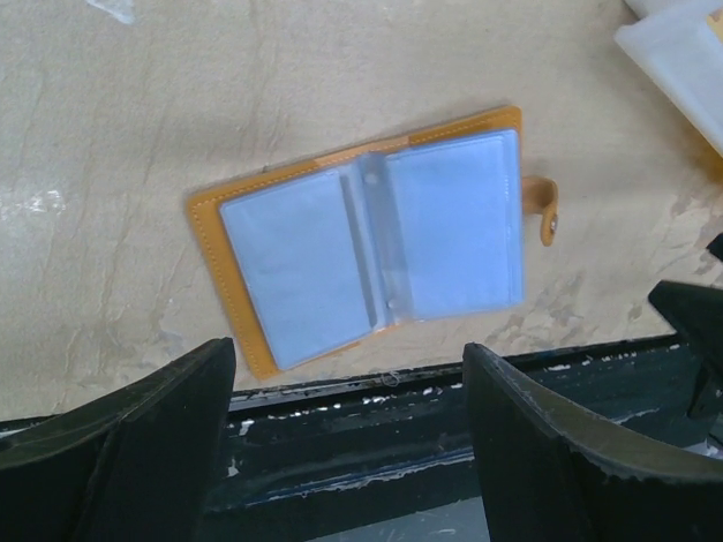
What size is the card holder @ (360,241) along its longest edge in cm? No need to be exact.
15 centimetres

